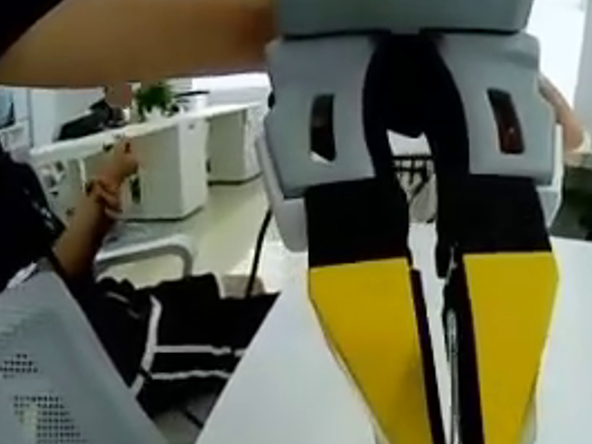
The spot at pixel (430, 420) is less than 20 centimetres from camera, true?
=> yes
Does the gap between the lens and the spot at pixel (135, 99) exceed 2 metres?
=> yes
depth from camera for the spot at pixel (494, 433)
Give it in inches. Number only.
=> 3.0
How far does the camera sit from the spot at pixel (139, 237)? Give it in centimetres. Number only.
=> 318.9
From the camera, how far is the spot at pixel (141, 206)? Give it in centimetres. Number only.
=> 361.3
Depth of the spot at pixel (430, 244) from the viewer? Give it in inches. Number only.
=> 26.2
